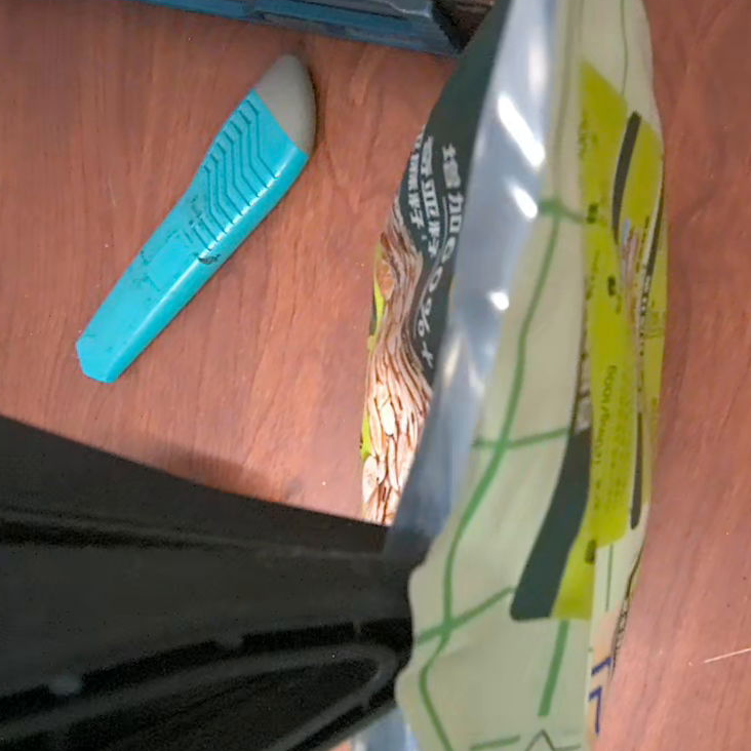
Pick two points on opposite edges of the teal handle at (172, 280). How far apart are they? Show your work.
Physical size ≈ 13.7 cm
Endpoints: (103, 381), (281, 122)
Apparent size = sqrt((281 - 103)^2 + (381 - 122)^2) = 314 px
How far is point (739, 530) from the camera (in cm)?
26.9
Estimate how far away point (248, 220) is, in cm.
28.2
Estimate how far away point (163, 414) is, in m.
0.319
